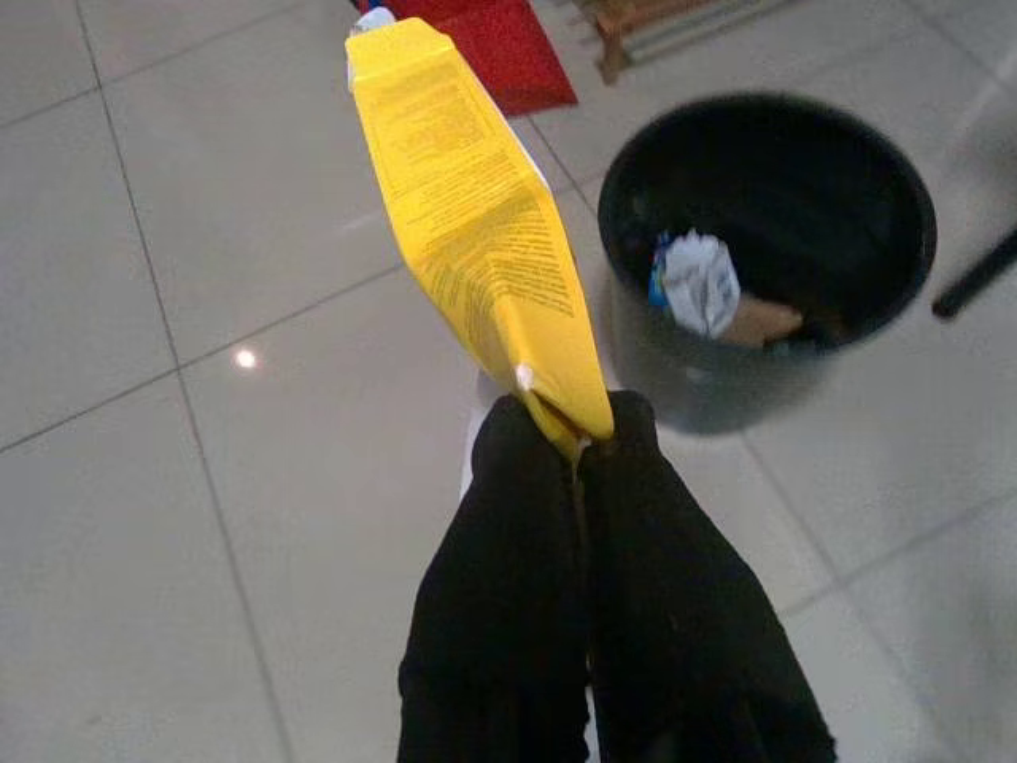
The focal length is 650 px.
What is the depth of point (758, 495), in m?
0.67
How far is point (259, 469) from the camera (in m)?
0.74
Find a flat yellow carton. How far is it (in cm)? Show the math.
Location: (472, 221)
Endpoints: (410, 273), (558, 210)
Apparent span = √((558 − 410)² + (273 − 210)²) = 161 px
Real span ≈ 3.0 cm
Depth = focal length × real span ÷ apparent span = 650 × 3.0 ÷ 161 = 12.1 cm
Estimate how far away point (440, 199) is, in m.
0.13
